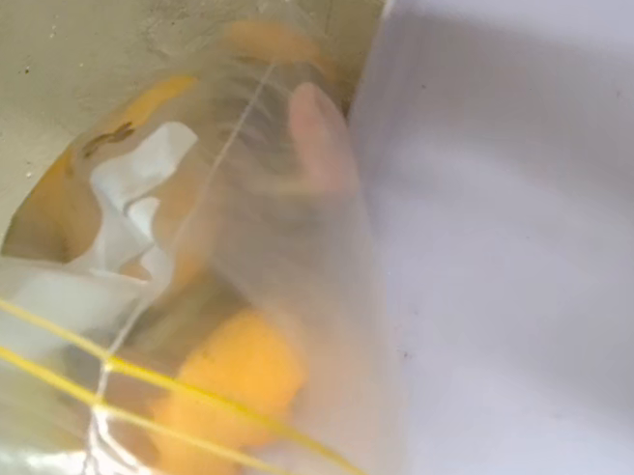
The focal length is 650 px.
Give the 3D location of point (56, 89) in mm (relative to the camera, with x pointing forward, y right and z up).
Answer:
(351, -121, 65)

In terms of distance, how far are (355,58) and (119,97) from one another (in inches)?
4.92

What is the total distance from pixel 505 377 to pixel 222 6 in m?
0.193

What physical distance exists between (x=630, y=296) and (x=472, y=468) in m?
0.069

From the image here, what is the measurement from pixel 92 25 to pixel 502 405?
0.861 ft

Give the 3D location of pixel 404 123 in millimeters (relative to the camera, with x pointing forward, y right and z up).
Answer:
(231, 33, 37)

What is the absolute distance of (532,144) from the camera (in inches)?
7.97

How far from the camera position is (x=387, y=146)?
0.233 m

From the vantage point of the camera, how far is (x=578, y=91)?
0.197 m

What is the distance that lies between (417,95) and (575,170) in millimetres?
63

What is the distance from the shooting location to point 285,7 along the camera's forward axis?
0.907ft

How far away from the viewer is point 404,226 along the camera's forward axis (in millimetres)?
223

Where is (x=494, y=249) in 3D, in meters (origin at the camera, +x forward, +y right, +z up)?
(0.203, 0.058, -0.004)

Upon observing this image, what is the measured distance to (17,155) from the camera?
359 millimetres

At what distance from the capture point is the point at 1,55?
0.382 m

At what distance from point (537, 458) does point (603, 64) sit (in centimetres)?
11.4

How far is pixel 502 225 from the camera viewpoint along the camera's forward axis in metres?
0.203

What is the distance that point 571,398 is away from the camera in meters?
0.180
